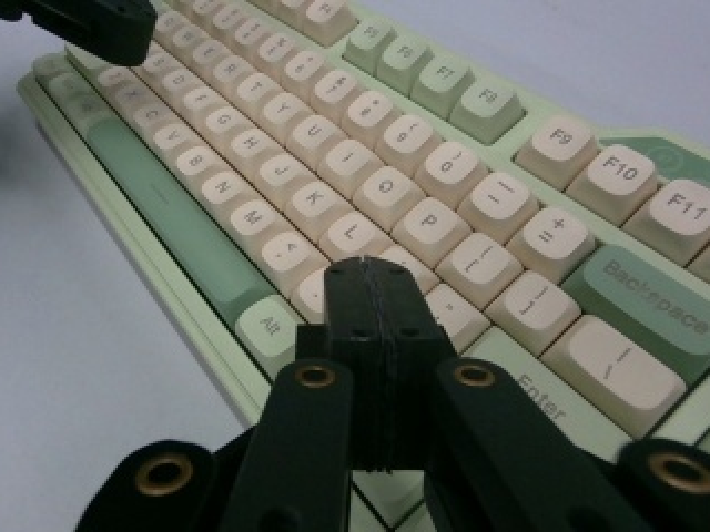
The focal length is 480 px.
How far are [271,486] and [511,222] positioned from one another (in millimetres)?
114

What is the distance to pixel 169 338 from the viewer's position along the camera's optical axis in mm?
170

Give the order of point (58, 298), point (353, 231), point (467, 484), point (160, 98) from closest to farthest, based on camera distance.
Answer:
point (467, 484), point (353, 231), point (58, 298), point (160, 98)

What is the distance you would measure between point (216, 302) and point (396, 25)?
128 millimetres

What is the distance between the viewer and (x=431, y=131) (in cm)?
16.0

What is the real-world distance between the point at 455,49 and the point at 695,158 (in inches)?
4.90

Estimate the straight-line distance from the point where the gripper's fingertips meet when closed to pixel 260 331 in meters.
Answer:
0.04

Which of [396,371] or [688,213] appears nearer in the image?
[396,371]

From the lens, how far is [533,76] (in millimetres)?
219

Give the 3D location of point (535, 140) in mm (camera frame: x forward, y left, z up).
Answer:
(151, -55, 38)

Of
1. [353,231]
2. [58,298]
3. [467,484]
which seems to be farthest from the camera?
[58,298]

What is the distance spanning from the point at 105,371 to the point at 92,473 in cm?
3.5

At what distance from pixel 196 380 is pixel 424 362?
0.368 feet

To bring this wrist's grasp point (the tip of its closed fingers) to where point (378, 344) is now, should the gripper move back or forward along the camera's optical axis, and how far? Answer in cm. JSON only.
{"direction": "back", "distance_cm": 4.3}

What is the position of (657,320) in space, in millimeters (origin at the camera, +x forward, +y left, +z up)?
(121, -73, -13)

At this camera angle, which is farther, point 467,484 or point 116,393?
point 116,393

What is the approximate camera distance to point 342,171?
0.16m

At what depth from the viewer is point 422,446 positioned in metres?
0.07

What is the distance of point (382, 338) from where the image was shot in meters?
0.07

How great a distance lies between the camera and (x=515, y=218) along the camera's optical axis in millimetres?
142

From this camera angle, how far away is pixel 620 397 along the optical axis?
0.379 ft

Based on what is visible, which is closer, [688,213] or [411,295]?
[411,295]

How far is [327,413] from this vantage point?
5.9cm

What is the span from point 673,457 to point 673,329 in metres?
0.08

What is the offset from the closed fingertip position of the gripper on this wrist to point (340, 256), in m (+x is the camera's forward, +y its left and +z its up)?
(0.035, 0.005, 0.009)

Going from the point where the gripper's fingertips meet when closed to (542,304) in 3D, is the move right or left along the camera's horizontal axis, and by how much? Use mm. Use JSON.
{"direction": "right", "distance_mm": 48}

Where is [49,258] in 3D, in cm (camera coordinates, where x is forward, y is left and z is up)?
(19.6, 13.0, 0.3)
